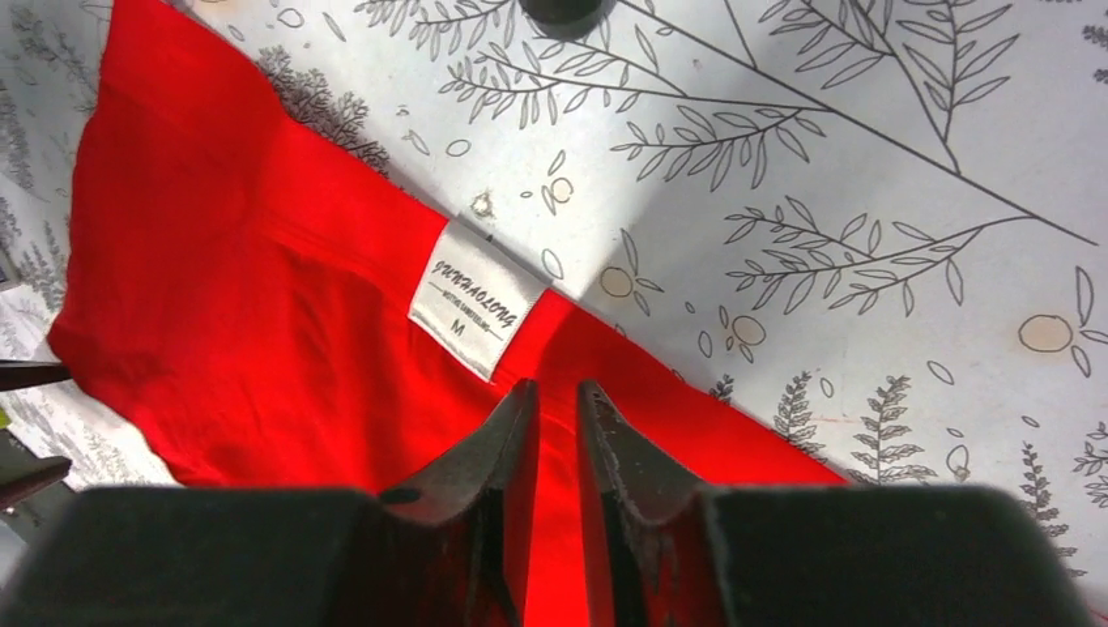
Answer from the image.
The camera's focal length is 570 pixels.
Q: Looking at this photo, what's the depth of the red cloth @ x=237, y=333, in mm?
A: 207mm
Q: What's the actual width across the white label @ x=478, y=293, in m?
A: 0.032m
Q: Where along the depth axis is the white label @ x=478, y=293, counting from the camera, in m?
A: 0.155m
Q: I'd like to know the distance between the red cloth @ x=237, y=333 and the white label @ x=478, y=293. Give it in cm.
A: 11.0cm
